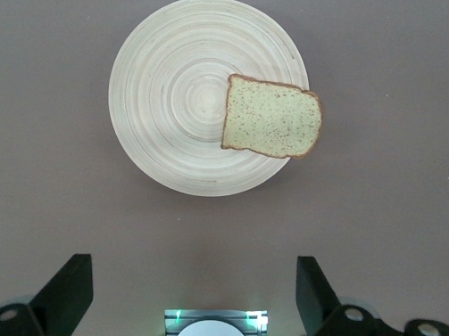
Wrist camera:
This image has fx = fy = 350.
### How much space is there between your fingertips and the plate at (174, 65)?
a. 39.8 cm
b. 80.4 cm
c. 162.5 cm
a

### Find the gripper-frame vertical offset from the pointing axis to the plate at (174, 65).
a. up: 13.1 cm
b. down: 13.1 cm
a

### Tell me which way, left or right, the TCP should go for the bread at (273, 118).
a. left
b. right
b

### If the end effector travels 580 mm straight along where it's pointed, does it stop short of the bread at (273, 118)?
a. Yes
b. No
b

